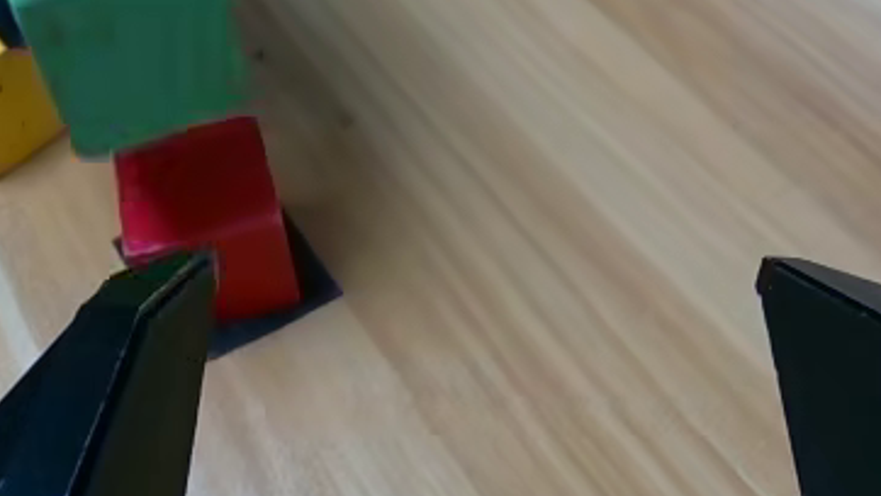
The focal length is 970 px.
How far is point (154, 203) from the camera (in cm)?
24.3
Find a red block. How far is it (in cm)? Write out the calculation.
Position in the image: (195, 190)
Opposite edges: (121, 247), (277, 208)
Span in the image = √((277 - 121)² + (247 - 208)²) = 161 px
Physical span ≈ 4.0 cm
Distance = focal length × physical span / span in the image = 970 × 4.0 / 161 = 24.1 cm
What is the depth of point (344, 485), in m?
0.240
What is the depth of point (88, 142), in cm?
20.7
